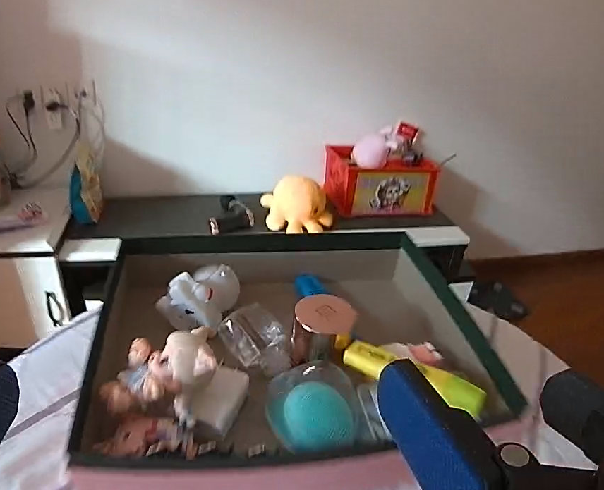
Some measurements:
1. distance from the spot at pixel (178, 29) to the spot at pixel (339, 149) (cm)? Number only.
62.6
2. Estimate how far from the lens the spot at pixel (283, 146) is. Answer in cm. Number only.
136.7
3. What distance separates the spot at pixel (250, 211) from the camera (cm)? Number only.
124.9
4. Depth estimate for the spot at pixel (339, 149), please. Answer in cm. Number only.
139.4
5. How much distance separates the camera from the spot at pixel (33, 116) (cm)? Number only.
108.3
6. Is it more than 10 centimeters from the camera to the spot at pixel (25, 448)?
Yes
